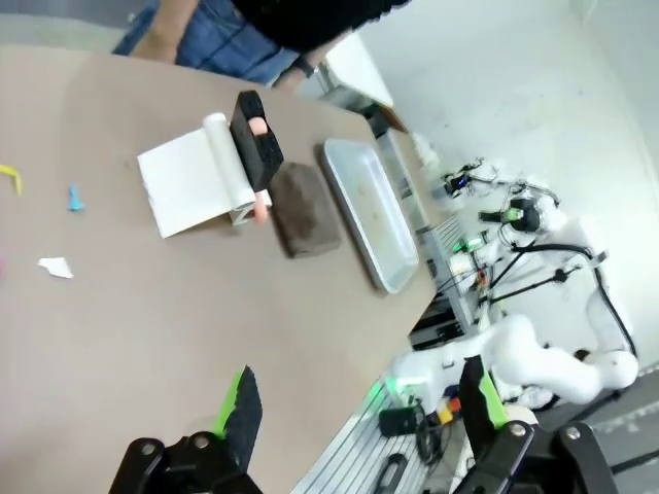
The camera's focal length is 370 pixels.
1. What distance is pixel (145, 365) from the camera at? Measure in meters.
0.313
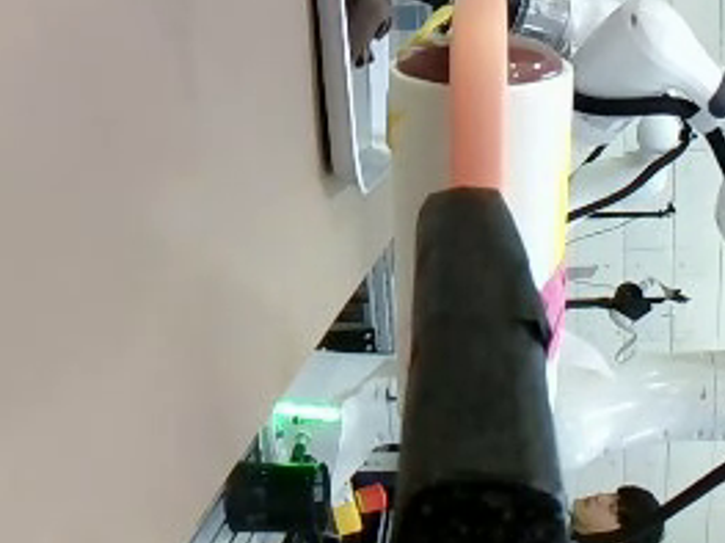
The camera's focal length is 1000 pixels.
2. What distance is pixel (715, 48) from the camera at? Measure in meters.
3.685
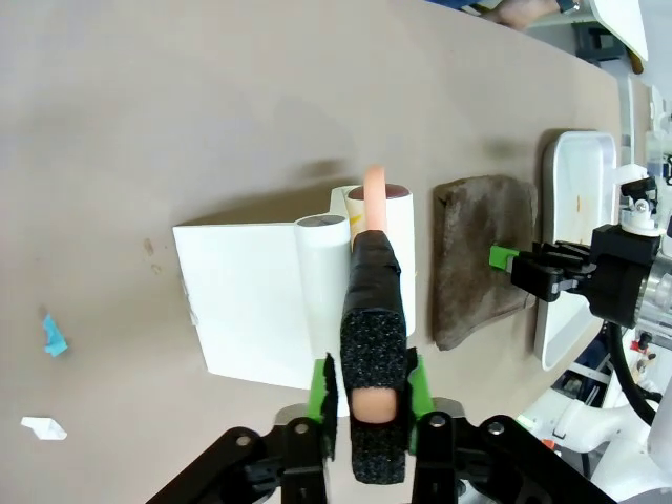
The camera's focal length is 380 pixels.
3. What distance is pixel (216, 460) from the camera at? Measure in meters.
0.082
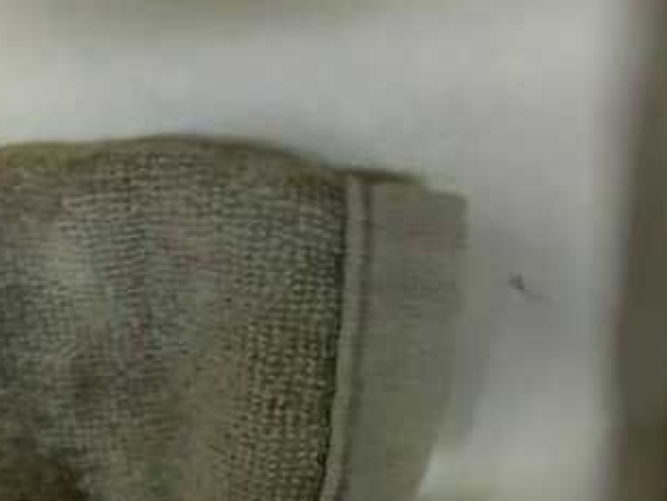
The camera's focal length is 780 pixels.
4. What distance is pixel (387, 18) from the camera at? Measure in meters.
0.133
